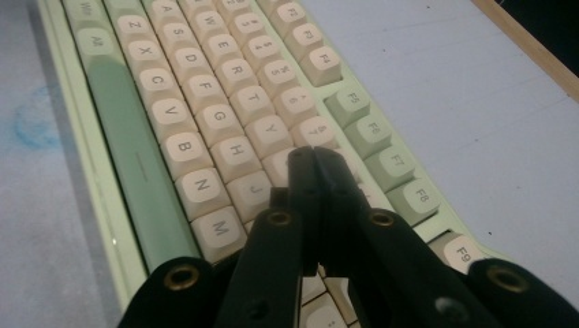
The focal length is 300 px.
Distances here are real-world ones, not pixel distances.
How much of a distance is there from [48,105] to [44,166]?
35mm

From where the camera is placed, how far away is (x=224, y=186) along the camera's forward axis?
0.124 m

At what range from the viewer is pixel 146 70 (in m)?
0.136

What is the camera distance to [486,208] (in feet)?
0.615

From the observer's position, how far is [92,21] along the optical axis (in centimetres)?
14.4

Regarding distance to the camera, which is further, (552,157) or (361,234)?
(552,157)

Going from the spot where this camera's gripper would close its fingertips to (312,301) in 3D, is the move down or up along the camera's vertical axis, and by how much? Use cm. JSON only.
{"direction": "down", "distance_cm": 4.3}

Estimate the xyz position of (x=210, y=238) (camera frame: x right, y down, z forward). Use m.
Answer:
(-0.028, 0.027, 0.108)

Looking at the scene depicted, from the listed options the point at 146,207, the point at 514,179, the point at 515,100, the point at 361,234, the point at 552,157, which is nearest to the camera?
the point at 361,234

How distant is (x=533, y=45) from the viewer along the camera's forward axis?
35.1cm

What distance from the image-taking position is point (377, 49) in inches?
9.48

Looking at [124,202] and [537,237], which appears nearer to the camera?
[124,202]

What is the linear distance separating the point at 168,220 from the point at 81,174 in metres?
0.060

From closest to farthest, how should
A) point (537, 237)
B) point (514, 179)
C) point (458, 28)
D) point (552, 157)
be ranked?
1. point (537, 237)
2. point (514, 179)
3. point (552, 157)
4. point (458, 28)

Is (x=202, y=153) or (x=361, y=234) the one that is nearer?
(x=361, y=234)

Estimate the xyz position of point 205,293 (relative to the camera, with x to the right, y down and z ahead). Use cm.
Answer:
(-1.6, 2.5, 5.6)

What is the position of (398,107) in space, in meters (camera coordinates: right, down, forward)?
(0.079, -0.041, 0.213)

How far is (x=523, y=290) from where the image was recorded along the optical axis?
0.055 m

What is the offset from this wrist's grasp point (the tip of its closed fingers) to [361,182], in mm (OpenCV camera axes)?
(23, 2, 20)

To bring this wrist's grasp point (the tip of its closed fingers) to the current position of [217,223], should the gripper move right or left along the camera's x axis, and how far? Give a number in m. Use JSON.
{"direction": "left", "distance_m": 0.035}

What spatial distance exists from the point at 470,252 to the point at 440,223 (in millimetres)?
17

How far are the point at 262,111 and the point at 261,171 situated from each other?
0.103ft

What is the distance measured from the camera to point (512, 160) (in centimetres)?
21.7

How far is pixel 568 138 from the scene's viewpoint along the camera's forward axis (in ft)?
0.810

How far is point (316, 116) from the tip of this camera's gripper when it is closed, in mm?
41

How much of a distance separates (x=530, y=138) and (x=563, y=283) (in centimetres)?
11.3

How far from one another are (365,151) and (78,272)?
5.19 inches
